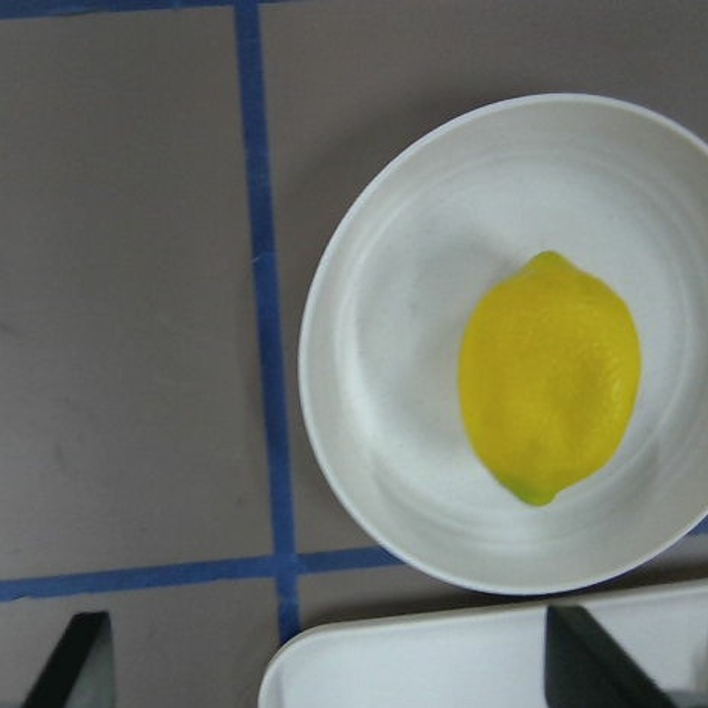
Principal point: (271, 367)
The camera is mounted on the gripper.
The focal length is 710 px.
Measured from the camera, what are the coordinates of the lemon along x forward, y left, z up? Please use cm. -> (24.7, -9.6, 0.4)
